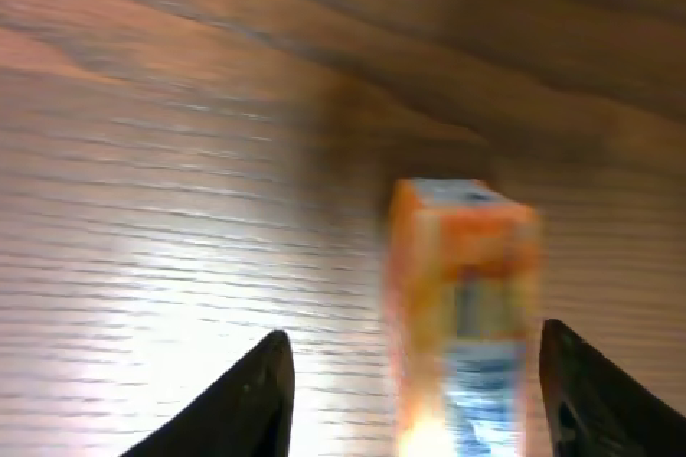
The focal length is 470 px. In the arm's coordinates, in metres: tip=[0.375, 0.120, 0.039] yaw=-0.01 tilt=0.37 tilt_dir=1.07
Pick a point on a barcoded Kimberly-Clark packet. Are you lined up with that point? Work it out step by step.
Barcoded Kimberly-Clark packet: at (460, 281)
Where the gripper would land: (378, 294)
Gap right in the image ≈ 0.011 m
Gap up in the image ≈ 0.017 m
Image right, in the arm's axes = (cos(yaw), sin(yaw)) = (cos(-0.01), sin(-0.01)) = (1.000, -0.010)
Image up, in the arm's axes = (-sin(yaw), cos(yaw)) = (0.010, 1.000)
Move = gap right × image right + gap up × image up = 0.011 × (1.000, -0.010) + 0.017 × (0.010, 1.000) = (0.011, 0.017) m
Goal = tip + move = (0.375, 0.120) + (0.011, 0.017) = (0.386, 0.137) m
Length of the move = √(0.011² + 0.017²) = 0.02025 m
Lined up (within 0.02 m)? 0.02025 ≥ 0.02, so no
